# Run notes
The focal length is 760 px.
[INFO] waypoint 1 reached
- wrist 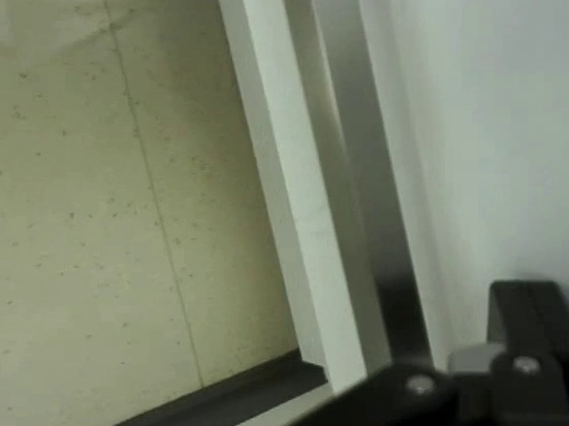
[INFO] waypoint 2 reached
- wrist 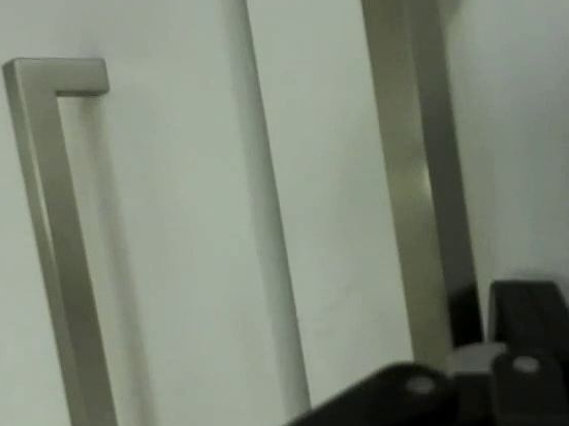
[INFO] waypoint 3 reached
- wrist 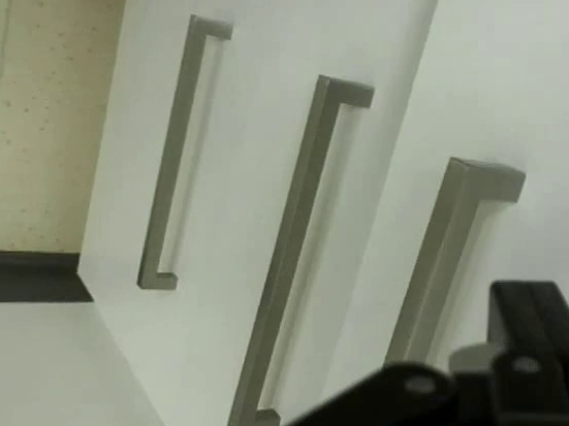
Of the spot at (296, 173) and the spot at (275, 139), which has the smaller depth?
the spot at (296, 173)
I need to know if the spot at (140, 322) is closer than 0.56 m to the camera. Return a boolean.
false
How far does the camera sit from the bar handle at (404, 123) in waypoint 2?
around 0.156 m
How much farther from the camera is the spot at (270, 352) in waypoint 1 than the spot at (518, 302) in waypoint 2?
0.868 m
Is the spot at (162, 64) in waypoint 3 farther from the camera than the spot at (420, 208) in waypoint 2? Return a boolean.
true
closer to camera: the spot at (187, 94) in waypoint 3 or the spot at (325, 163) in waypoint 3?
the spot at (325, 163) in waypoint 3
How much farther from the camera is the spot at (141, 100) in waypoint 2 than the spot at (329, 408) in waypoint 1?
0.158 m
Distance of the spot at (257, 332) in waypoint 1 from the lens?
around 1.008 m
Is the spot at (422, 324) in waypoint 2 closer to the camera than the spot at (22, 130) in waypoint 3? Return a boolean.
true
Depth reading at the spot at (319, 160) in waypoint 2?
around 0.209 m
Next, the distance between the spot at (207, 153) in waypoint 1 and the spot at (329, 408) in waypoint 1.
around 0.885 m
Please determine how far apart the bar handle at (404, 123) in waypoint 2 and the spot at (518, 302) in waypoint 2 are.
around 0.044 m
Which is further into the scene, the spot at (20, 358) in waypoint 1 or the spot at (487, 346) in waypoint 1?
the spot at (20, 358) in waypoint 1
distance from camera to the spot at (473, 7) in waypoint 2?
around 0.165 m
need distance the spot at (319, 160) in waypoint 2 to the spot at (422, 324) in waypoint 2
around 0.065 m
